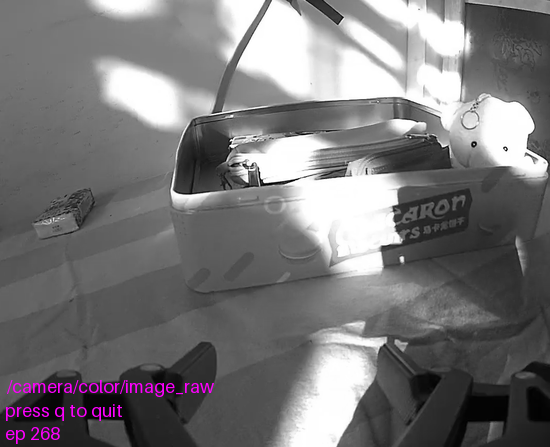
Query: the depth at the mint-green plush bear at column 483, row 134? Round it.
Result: 28 cm
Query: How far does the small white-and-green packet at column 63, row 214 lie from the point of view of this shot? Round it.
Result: 36 cm
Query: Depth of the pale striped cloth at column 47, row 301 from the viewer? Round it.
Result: 26 cm
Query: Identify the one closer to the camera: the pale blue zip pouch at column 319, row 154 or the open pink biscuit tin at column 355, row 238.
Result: the open pink biscuit tin
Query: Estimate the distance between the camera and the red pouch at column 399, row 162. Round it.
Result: 27 cm
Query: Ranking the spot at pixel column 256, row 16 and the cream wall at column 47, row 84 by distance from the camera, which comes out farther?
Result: the spot at pixel column 256, row 16
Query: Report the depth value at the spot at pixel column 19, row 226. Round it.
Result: 41 cm
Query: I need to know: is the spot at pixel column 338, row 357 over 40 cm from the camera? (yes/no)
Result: no
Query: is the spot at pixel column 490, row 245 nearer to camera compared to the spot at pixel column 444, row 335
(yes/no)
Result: no
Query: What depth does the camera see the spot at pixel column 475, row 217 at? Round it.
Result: 26 cm
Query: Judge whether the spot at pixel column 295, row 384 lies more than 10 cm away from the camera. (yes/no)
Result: yes
